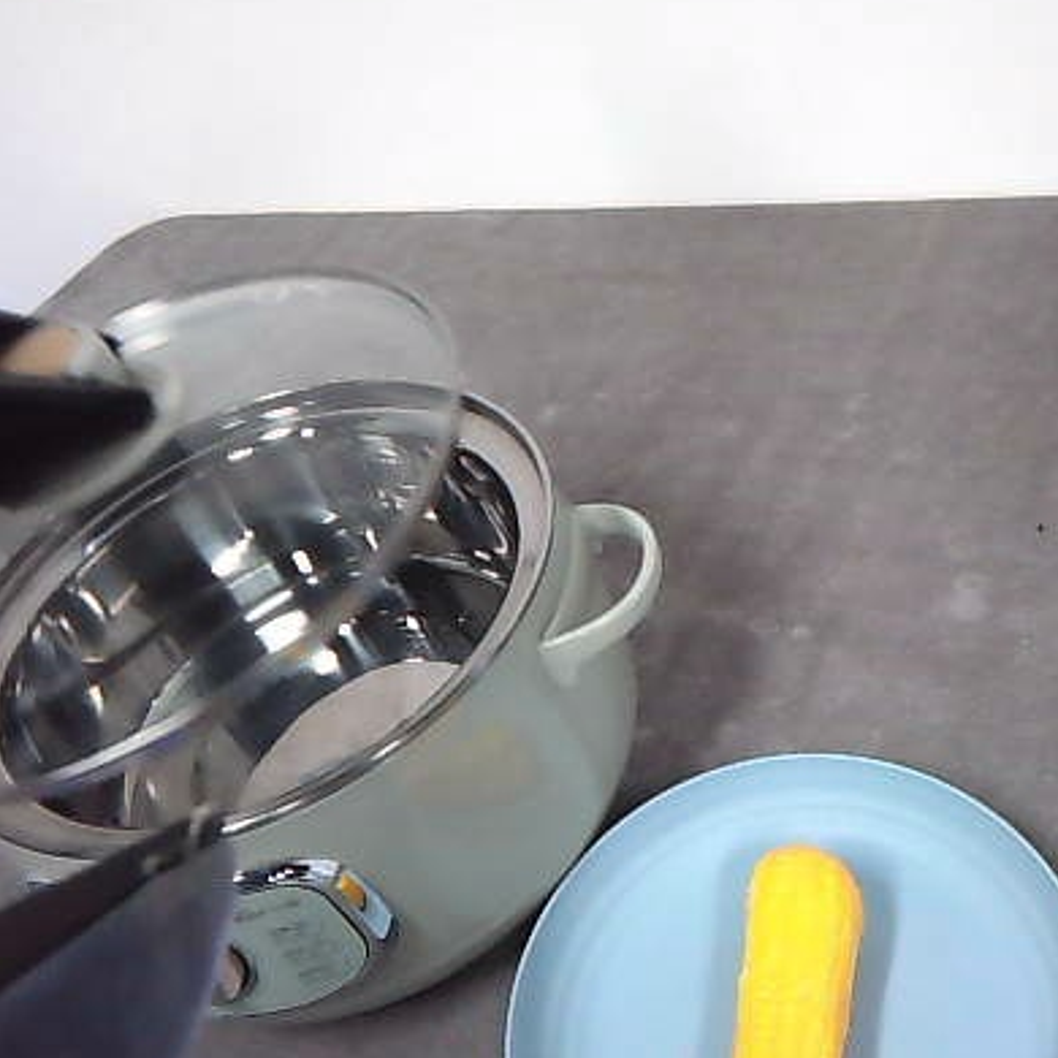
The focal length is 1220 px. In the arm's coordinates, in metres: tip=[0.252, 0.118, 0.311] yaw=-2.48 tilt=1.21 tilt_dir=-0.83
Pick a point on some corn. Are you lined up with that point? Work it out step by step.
Corn: pixel (788, 1034)
Where the gripper would land if lowered straight down: below the picture
Offset right in the picture ≈ -0.009 m
Offset up in the picture ≈ 0.114 m
Picture right, in the arm's axes = (cos(yaw), sin(yaw)) = (cos(-2.48), sin(-2.48)) = (-0.789, -0.614)
Picture up, in the arm's axes = (-sin(yaw), cos(yaw)) = (0.614, -0.789)
Move = offset right × picture right + offset up × picture up = -0.009 × (-0.789, -0.614) + 0.114 × (0.614, -0.789) = (0.077, -0.084) m
New position = tip + move = (0.252, 0.118) + (0.077, -0.084) = (0.329, 0.034) m
Length of the move = √(0.077² + (-0.084)²) = 0.114 m
Lined up (within 0.02 m)? 0.114 ≥ 0.02, so no
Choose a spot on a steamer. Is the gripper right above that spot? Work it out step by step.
Steamer: pixel (457, 747)
Where the gripper would land if lowered straight down: below the picture
Offset right in the picture ≈ -0.104 m
Offset up in the picture ≈ 0.181 m
Picture right, in the arm's axes = (cos(yaw), sin(yaw)) = (cos(-2.48), sin(-2.48)) = (-0.789, -0.614)
Picture up, in the arm's axes = (-sin(yaw), cos(yaw)) = (0.614, -0.789)
Move = offset right × picture right + offset up × picture up = -0.104 × (-0.789, -0.614) + 0.181 × (0.614, -0.789) = (0.193, -0.079) m
New position = tip + move = (0.252, 0.118) + (0.193, -0.079) = (0.445, 0.039) m
Length of the move = √(0.193² + (-0.079)²) = 0.209 m
Lined up (within 0.02 m)? 0.209 ≥ 0.02, so no
